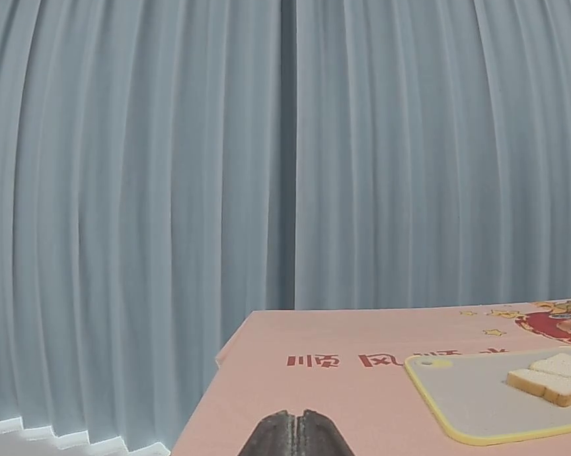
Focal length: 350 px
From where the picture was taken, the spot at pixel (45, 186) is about 46.7 in away.
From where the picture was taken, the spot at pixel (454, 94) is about 45.8 in away.
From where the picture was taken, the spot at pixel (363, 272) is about 45.2 in away.
